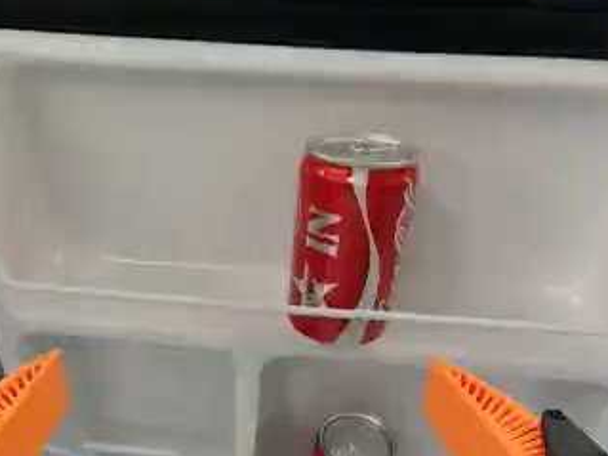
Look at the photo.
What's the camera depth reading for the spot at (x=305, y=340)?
246 mm.
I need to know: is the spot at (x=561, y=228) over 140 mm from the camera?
Yes.
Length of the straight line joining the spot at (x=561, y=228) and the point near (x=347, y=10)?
Just about 172 mm.
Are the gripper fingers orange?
Yes, the gripper fingers are orange.
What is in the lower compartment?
Another can is in the lower compartment, partly cut off by the photo's edge.
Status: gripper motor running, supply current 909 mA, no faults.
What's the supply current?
909 mA
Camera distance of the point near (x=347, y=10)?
That's 231 mm.
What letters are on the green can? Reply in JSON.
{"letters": "IN", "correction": "The can is red, not green."}
